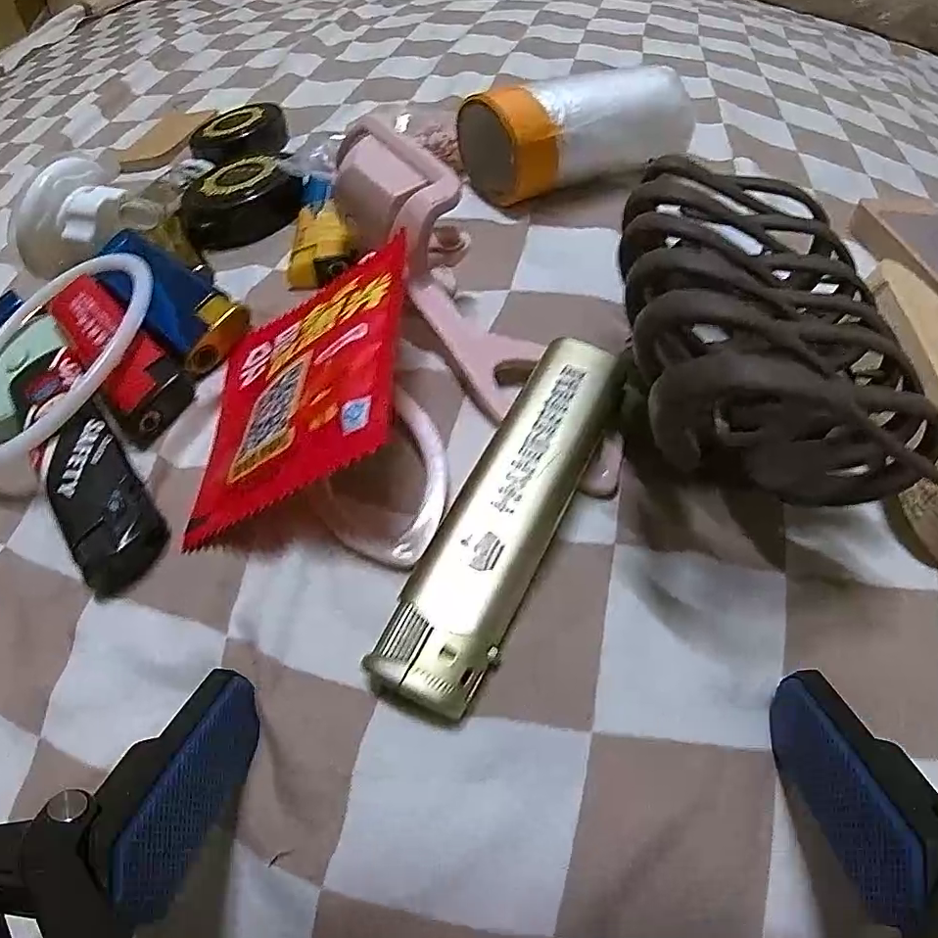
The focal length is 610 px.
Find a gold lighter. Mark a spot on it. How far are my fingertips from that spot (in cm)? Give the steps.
Where the fingertips would meet: pixel (523, 670), depth ≈ 12.9 cm
Gold lighter: pixel (441, 643), depth ≈ 10.2 cm
Forward = object depth - fingertip depth = 10.2 - 12.9 = -2.7 cm
Right of the fingertips ≈ -1.4 cm
Down from the fingertips ≈ -1.2 cm
Total distance = √(forward² + right² + down²) = √((-2.7)² + (-1.4)² + (-1.2)²) = 3.3 cm
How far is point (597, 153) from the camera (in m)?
0.180
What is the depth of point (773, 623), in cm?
11.2
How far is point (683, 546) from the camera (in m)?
0.121
